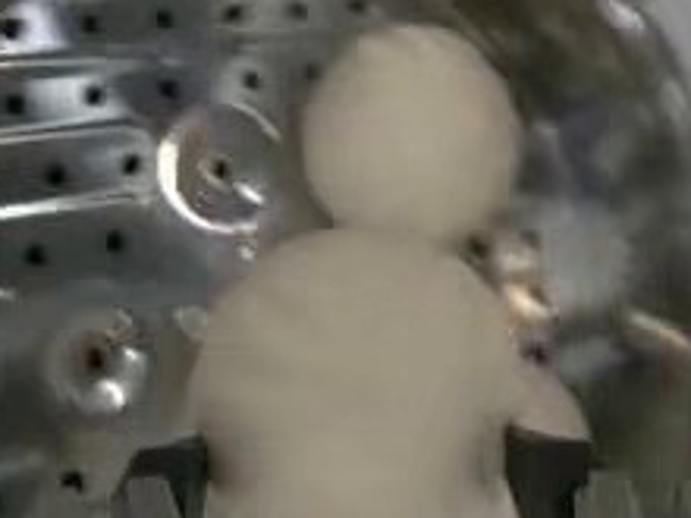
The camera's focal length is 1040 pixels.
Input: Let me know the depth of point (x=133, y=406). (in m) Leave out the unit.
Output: 0.325
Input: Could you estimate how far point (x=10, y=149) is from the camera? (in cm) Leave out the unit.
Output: 31.1
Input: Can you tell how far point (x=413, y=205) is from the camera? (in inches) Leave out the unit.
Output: 12.8
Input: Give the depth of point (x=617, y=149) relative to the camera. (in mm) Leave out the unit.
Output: 368
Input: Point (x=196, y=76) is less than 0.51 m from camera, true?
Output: yes
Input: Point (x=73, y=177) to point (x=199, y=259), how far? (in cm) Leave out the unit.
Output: 4.8
